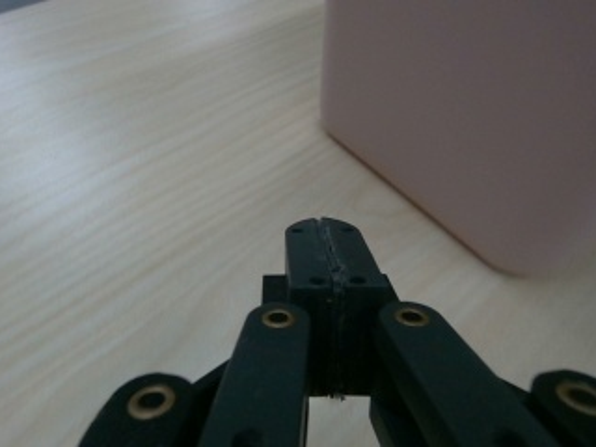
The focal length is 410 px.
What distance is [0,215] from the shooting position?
19.6 centimetres

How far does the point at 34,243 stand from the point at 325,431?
0.15 m

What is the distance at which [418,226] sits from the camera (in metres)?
0.20

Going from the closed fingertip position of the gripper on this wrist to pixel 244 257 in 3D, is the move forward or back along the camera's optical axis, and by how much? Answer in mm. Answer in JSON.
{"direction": "forward", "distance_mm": 70}

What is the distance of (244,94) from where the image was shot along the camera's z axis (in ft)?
0.85

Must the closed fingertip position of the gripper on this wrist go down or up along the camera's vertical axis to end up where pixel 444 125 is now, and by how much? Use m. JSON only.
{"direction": "up", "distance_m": 0.048}

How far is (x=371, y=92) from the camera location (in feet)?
0.62

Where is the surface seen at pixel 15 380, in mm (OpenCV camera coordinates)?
(-106, 59, 148)

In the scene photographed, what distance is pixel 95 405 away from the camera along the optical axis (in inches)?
5.64

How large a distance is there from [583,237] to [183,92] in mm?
230

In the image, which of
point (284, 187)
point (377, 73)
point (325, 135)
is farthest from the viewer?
point (325, 135)

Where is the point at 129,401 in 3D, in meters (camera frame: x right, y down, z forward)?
(-0.024, 0.025, 0.056)

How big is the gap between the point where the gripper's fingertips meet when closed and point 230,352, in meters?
0.07

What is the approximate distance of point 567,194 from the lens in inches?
5.63

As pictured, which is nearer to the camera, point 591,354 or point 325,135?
point 591,354

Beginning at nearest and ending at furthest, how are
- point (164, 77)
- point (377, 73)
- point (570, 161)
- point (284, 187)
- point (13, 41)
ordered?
point (570, 161) → point (377, 73) → point (284, 187) → point (164, 77) → point (13, 41)

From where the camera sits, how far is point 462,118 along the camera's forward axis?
15.9 centimetres

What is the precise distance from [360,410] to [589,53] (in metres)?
0.13

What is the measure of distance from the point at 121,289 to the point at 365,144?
0.14 meters

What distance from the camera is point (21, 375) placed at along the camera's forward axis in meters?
0.15

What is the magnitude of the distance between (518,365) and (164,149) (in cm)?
19.9

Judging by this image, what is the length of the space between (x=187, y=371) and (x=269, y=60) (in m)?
0.22

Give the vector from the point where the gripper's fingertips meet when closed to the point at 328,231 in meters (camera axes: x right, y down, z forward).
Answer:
(0.002, -0.005, -0.004)

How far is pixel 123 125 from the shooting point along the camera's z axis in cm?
23.8

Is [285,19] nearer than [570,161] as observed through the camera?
No

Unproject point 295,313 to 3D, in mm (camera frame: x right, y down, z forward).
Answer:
(-1, 16, 74)

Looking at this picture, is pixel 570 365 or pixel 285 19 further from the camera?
pixel 285 19
